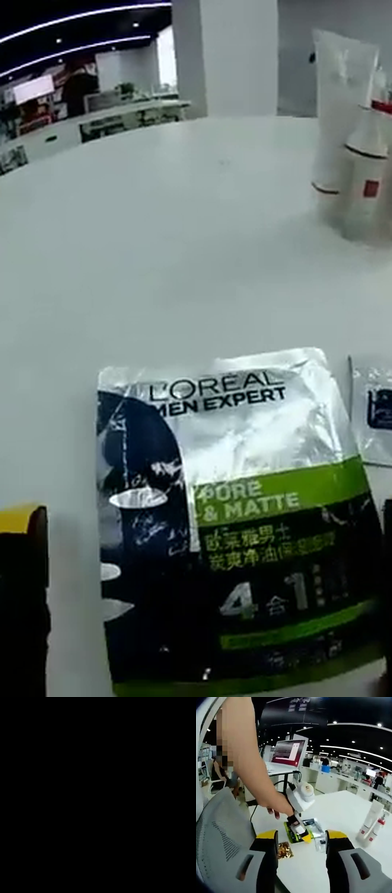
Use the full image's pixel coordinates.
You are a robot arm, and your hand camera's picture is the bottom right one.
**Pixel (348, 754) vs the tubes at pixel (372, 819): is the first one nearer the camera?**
no

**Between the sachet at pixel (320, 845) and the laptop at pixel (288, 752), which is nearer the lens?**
It's the sachet.

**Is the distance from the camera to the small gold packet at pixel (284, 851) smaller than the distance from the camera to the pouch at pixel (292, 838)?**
yes

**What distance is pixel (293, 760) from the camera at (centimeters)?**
Roughly 59.9 centimeters.

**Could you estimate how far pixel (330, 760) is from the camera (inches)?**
Its depth is about 187.9 inches.

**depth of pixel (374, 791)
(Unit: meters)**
About 1.623 meters from the camera.

